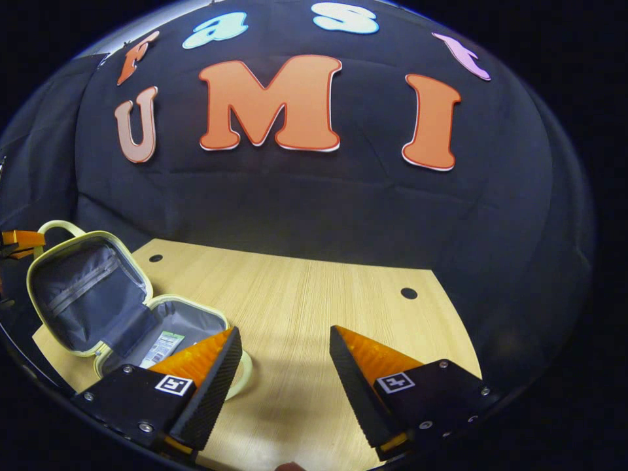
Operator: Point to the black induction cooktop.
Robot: Not in frame
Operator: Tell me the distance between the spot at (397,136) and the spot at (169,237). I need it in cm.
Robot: 84.9 centimeters
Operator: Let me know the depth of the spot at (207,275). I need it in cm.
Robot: 54.0 centimeters
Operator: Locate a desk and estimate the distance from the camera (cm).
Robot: (305,326), 41.9 centimeters
